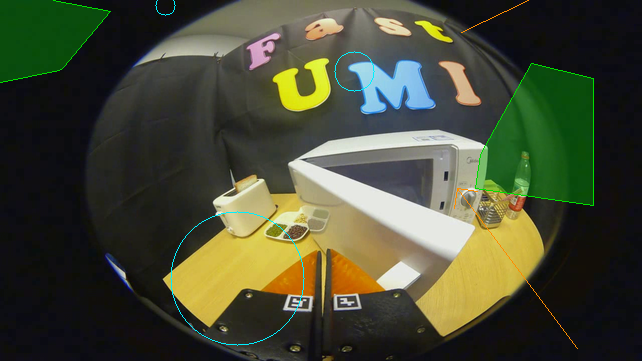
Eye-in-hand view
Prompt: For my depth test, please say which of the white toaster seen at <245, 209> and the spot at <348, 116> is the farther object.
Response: The spot at <348, 116>

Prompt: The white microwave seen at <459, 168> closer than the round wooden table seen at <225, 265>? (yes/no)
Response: Yes

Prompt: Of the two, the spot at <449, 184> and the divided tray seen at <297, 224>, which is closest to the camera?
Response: The spot at <449, 184>

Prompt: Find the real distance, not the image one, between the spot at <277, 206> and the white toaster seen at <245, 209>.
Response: 208 mm

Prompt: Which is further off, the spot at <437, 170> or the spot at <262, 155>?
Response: The spot at <262, 155>

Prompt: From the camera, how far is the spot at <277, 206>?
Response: 690 mm

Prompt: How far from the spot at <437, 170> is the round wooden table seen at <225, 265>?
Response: 579 mm

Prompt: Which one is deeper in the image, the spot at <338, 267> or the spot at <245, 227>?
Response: The spot at <245, 227>

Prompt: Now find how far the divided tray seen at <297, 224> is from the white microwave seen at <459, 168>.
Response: 470 mm

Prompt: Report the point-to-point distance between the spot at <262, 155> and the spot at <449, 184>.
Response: 836 mm

